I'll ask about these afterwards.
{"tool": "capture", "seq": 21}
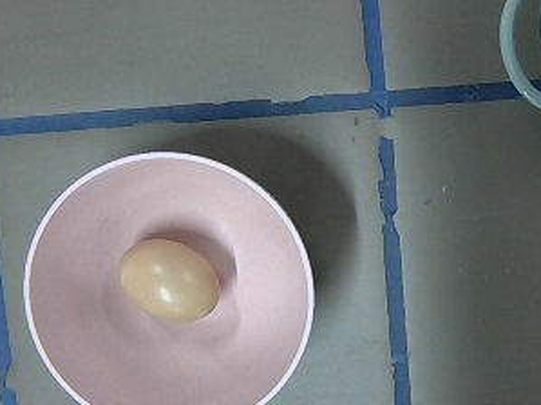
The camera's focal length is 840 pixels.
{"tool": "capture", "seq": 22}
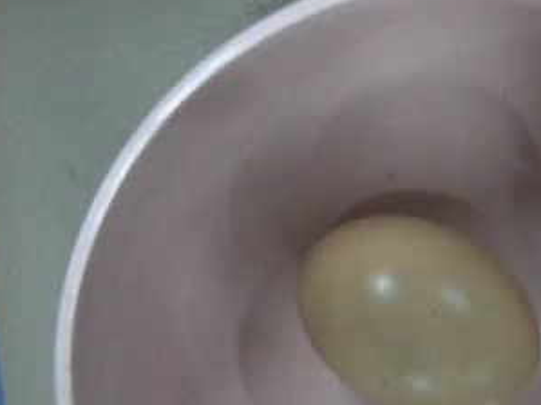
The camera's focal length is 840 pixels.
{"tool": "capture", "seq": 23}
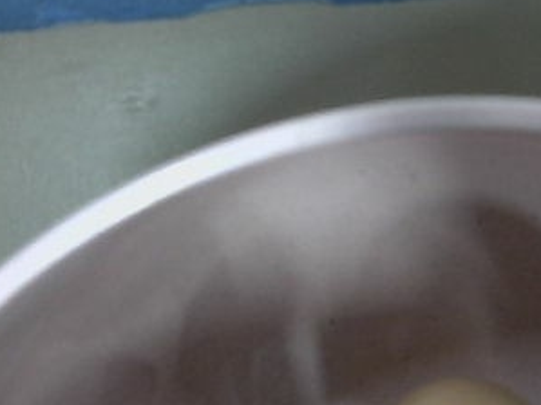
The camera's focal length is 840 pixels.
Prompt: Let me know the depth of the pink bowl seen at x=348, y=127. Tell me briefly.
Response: The depth of the pink bowl seen at x=348, y=127 is 147mm.

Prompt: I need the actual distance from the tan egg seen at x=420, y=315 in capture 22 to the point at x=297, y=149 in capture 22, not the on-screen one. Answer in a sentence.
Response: A string stretched from the tan egg seen at x=420, y=315 in capture 22 to the point at x=297, y=149 in capture 22 would measure 47mm.

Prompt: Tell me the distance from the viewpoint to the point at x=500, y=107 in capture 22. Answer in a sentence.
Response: From where the picture was taken, the point at x=500, y=107 in capture 22 is about 187mm away.

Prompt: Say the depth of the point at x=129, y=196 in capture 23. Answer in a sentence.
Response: In camera coordinates, the point at x=129, y=196 in capture 23 has a depth of 157mm.

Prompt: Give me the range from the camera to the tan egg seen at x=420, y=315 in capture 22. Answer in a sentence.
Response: The camera sees the tan egg seen at x=420, y=315 in capture 22 at a depth of 178mm.

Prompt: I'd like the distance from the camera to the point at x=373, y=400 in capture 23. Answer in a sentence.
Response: The distance from the camera to the point at x=373, y=400 in capture 23 is 158mm.

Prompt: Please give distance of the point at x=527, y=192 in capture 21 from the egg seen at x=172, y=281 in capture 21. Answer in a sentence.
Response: As the crow flies, the point at x=527, y=192 in capture 21 to the egg seen at x=172, y=281 in capture 21 is 205mm.

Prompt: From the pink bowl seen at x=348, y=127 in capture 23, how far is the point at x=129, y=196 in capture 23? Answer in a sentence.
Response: Going straight from the pink bowl seen at x=348, y=127 in capture 23 to the point at x=129, y=196 in capture 23 covers 42mm.

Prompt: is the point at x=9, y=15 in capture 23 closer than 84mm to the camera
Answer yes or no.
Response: no

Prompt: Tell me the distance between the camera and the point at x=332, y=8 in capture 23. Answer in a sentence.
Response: Along the camera's viewing axis, the point at x=332, y=8 in capture 23 is 149mm out.

